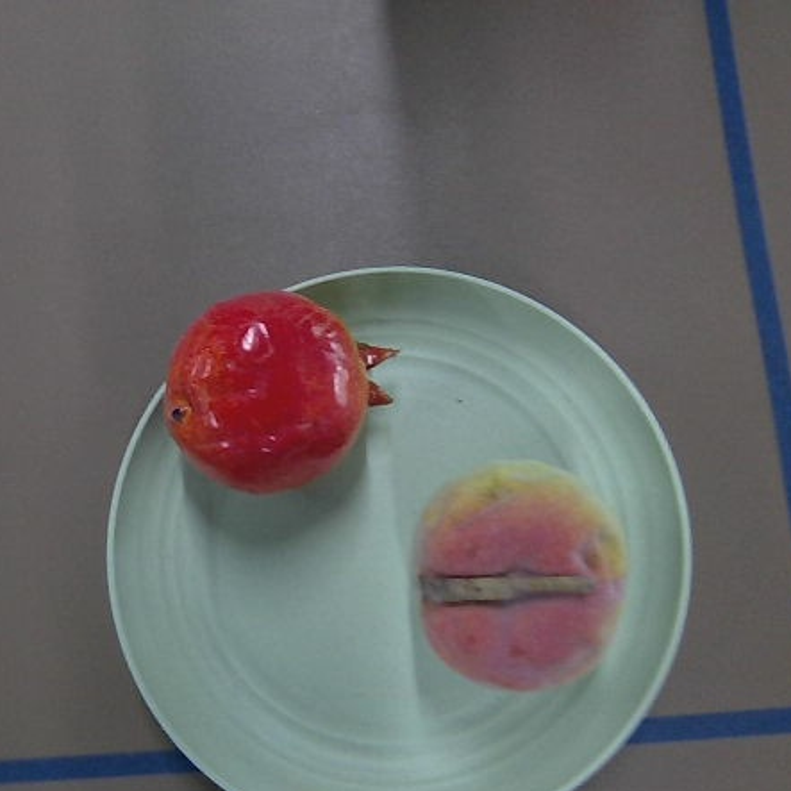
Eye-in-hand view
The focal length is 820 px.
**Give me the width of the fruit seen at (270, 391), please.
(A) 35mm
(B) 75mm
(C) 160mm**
B

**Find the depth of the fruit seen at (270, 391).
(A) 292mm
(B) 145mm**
A

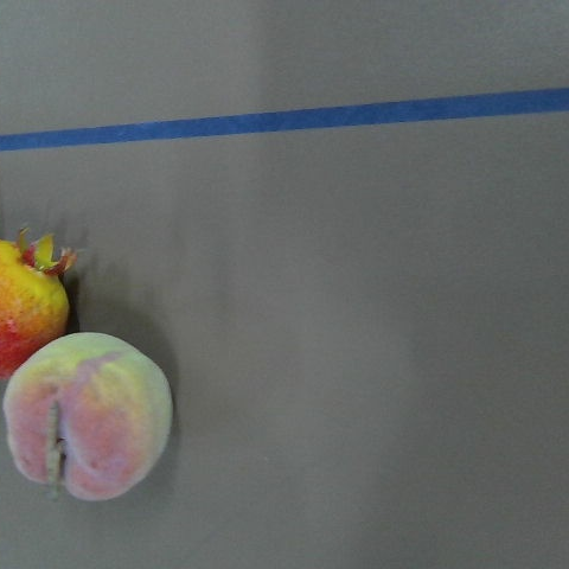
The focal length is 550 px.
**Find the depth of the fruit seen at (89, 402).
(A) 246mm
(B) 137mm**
A

